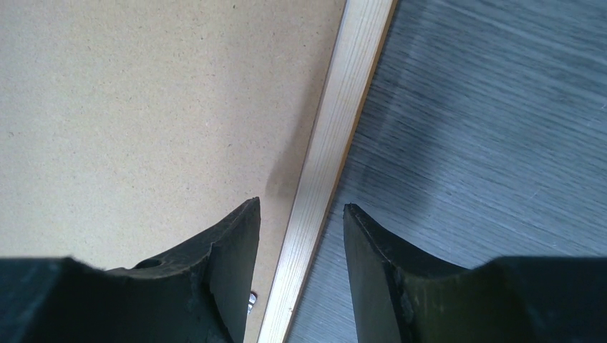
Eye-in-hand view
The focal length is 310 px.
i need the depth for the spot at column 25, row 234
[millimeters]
246 millimeters

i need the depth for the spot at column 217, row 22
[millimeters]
141 millimeters

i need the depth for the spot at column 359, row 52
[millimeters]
129 millimeters

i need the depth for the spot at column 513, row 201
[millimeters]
135 millimeters

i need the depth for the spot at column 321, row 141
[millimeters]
148 millimeters

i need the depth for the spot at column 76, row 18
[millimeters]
159 millimeters

